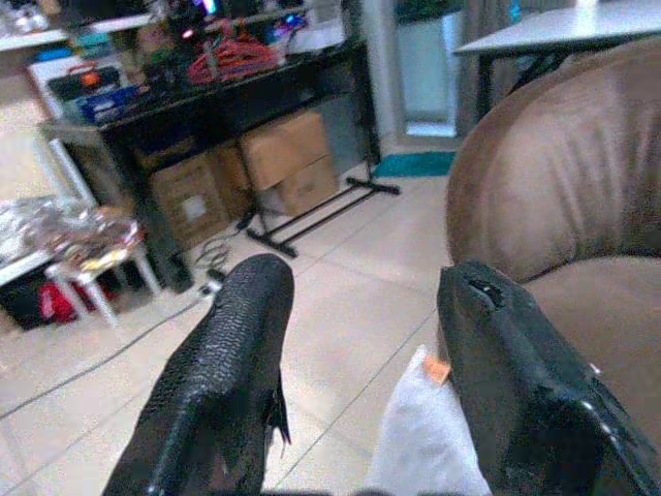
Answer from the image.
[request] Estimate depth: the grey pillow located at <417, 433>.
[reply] 60cm
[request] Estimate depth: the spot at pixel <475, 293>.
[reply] 8cm
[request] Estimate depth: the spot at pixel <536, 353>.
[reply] 6cm
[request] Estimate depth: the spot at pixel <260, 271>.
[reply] 8cm
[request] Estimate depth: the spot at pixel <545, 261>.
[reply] 79cm
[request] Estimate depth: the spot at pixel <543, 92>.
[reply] 78cm
